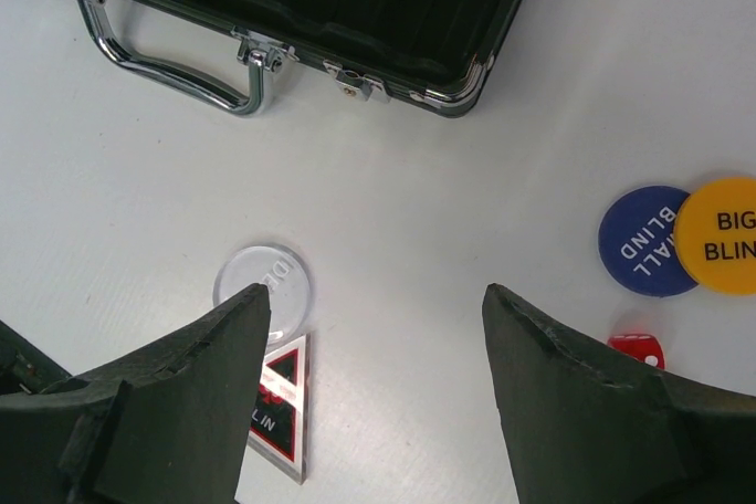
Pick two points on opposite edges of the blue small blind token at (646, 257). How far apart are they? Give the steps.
Physical span ≈ 4.7 cm
Edge pixels: (640, 188), (650, 296)
Span in the image = sqrt((650 - 640)^2 + (296 - 188)^2) = 108 px
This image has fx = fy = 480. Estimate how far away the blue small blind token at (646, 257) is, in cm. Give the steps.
Depth = focal length * physical span / span in the image = 480 * 4.7 / 108 = 20.9 cm
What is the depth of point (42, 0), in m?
0.276
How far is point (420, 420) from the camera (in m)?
0.221
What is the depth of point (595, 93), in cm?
21.4
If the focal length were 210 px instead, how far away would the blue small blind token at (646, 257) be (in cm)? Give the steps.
Depth = focal length * physical span / span in the image = 210 * 4.7 / 108 = 9.1 cm
